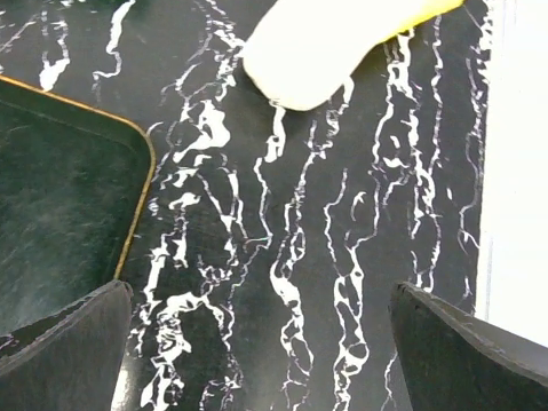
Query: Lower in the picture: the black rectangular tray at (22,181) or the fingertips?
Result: The fingertips
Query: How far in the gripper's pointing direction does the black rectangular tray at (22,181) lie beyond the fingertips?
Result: 0.151m
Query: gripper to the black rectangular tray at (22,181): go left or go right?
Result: Left
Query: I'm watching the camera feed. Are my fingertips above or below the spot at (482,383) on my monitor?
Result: Above
